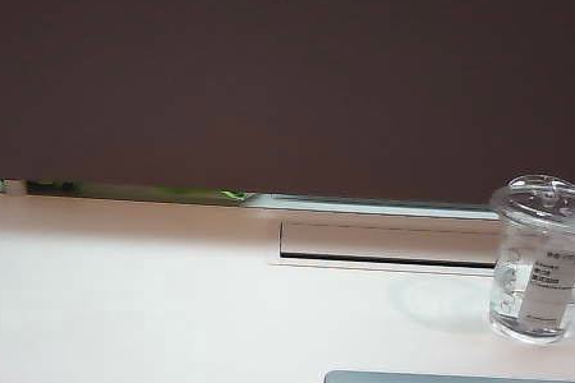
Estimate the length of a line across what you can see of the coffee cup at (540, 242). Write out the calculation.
Physical span: about 12.5 cm
Edges: (493, 324), (574, 185)
Apparent span = sqrt((574 - 493)^2 + (324 - 185)^2) = 161 px
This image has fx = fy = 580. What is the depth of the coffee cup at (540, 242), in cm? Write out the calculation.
Depth = focal length * physical span / apparent span = 580 * 12.5 / 161 = 45.0 cm
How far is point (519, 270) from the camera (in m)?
0.437
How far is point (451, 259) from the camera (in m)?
0.590
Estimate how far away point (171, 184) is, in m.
0.682
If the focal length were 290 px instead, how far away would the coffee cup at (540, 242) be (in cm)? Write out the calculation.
Depth = focal length * physical span / apparent span = 290 * 12.5 / 161 = 22.5 cm
